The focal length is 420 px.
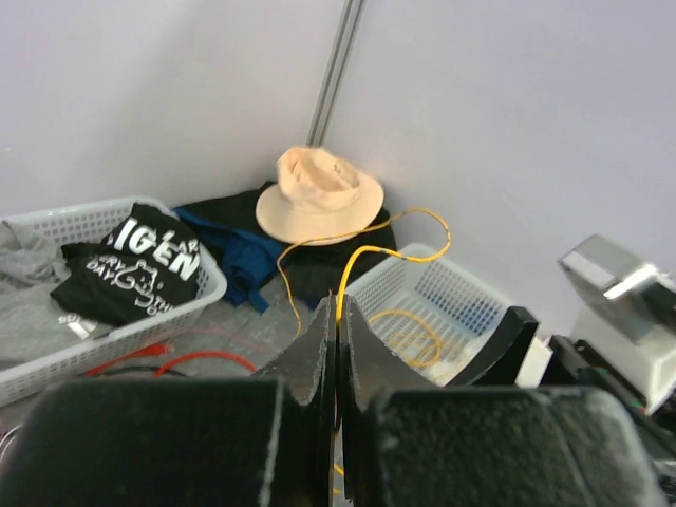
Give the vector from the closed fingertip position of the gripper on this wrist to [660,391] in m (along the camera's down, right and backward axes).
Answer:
(0.044, 0.148, -0.040)

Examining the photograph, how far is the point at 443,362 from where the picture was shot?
75.4cm

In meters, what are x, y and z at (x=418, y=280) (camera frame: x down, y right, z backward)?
(0.053, 0.156, -0.867)

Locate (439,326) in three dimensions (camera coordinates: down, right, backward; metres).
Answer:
(0.143, 0.191, -0.827)

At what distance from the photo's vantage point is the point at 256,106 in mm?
804

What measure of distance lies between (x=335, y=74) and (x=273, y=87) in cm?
15.2

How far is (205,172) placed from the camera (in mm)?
818

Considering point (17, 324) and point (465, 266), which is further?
point (465, 266)

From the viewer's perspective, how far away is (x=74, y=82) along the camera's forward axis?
21.97 inches

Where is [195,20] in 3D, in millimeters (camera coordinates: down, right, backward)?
(-357, -225, -623)

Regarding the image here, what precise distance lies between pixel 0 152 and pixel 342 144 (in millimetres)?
619

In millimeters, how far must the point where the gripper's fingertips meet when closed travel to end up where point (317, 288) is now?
610

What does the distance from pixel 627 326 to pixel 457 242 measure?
64.7 centimetres

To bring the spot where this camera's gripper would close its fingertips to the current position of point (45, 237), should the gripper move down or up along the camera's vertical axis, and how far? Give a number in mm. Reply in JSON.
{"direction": "up", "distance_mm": 45}

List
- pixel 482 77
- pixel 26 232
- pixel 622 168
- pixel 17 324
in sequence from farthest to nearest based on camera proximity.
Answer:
pixel 482 77 > pixel 622 168 > pixel 26 232 > pixel 17 324

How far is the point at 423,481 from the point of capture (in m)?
0.029

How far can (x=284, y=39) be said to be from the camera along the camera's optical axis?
2.482ft

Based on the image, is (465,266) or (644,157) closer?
(644,157)

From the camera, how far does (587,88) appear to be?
608 millimetres

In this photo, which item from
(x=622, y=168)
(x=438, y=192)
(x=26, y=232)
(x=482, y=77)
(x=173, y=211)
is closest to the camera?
(x=26, y=232)

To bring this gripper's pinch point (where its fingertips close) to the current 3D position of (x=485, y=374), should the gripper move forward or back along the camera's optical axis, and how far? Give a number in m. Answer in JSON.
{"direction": "forward", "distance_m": 0.100}

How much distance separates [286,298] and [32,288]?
383 millimetres

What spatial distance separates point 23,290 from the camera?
52.8 centimetres

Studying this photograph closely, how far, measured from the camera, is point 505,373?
9.91 inches

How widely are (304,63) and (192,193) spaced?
34.4cm

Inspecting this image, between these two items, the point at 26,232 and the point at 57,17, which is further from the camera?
the point at 26,232

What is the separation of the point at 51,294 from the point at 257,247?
31.0cm
